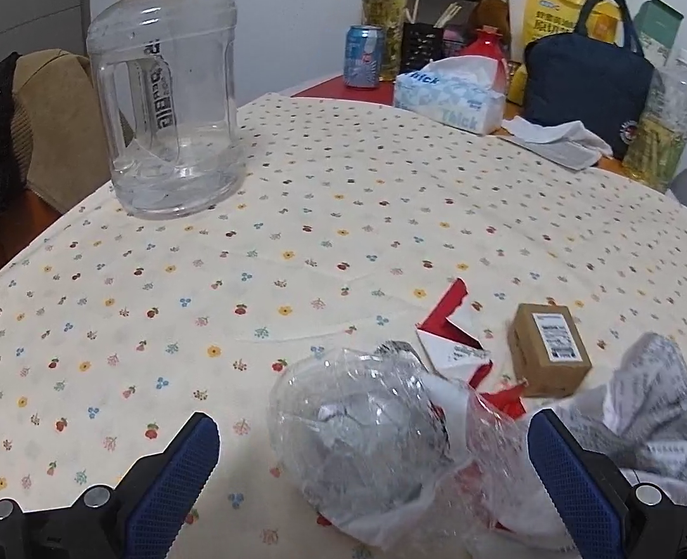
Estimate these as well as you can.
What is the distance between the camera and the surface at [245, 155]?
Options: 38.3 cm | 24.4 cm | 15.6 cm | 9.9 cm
38.3 cm
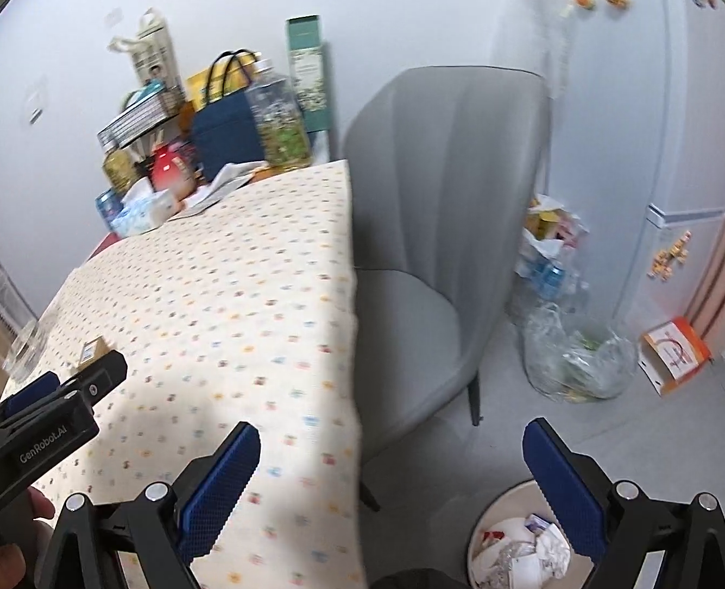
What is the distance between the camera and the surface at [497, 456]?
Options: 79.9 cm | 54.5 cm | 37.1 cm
79.9 cm
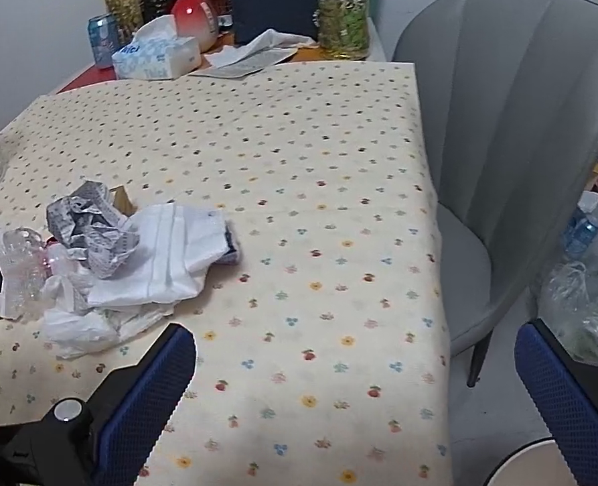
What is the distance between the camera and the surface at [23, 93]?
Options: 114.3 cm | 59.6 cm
114.3 cm
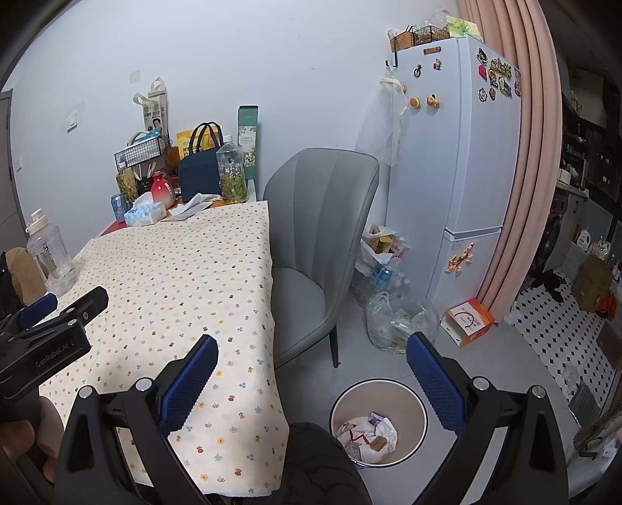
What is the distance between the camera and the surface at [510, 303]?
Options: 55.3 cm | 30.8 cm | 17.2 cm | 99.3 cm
99.3 cm
